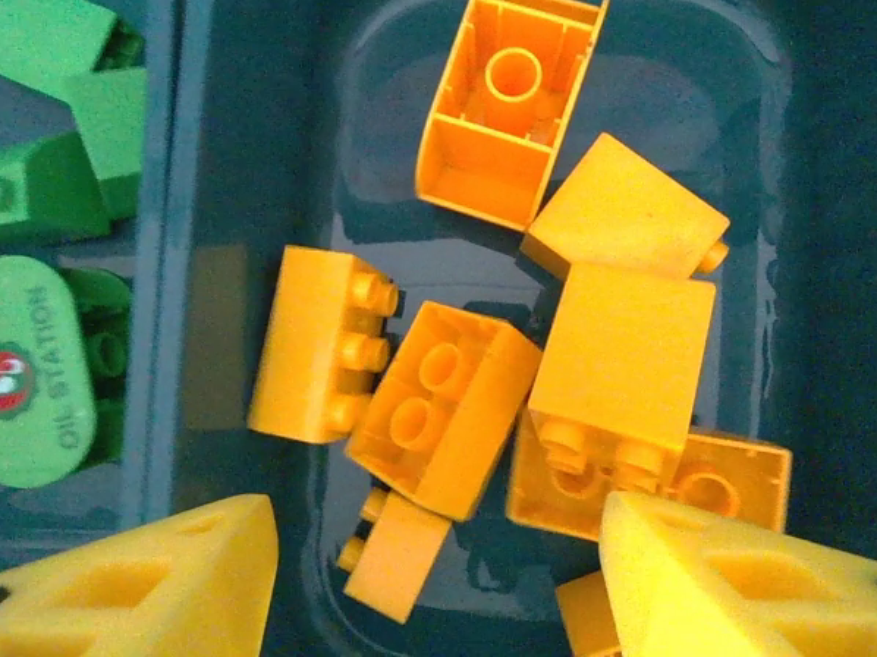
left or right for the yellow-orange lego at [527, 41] right
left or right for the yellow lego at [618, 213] right
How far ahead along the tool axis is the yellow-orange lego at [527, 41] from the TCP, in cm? 8.7
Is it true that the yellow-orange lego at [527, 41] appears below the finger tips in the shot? no
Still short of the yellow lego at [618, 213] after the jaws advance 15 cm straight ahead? no
